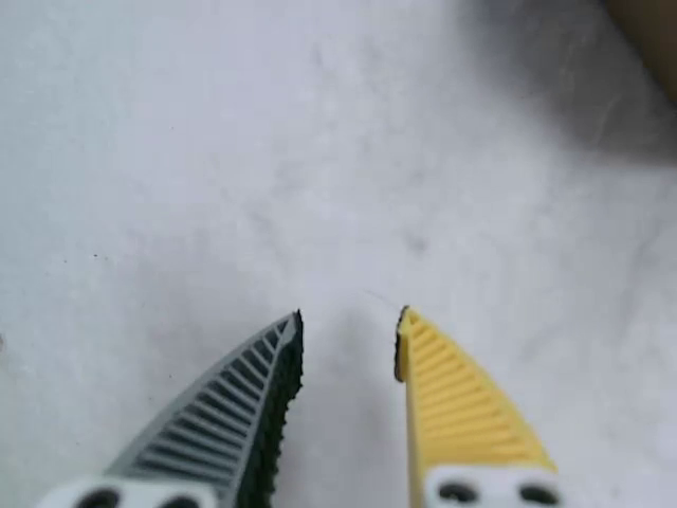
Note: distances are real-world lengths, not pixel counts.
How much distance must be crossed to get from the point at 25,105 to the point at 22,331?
0.141 meters

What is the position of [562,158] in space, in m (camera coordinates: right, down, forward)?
(0.080, -0.035, 0.172)

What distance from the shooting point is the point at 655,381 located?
0.148 m

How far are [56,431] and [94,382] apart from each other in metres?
0.031

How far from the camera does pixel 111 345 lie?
229 mm

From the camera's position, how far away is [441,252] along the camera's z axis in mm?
180

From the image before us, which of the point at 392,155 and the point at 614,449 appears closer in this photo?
the point at 614,449

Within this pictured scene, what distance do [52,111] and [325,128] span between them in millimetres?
181

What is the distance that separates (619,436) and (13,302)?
288mm

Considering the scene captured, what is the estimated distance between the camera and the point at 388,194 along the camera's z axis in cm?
19.3

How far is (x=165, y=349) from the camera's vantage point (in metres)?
0.220

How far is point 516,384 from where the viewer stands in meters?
0.162

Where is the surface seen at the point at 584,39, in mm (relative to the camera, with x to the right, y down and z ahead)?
(90, -80, 177)

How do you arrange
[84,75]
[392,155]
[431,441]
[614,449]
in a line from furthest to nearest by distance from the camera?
1. [84,75]
2. [392,155]
3. [614,449]
4. [431,441]

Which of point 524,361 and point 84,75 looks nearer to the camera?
point 524,361

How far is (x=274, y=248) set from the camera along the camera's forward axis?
0.211m

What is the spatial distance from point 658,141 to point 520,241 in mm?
55

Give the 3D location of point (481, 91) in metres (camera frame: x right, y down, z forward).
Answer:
(0.055, -0.064, 0.187)

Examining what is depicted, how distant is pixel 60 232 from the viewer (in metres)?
0.257

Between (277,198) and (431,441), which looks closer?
(431,441)

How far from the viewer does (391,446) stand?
17.2cm

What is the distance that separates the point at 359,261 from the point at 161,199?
11.1 centimetres

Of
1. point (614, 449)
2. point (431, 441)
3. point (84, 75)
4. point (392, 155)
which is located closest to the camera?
point (431, 441)
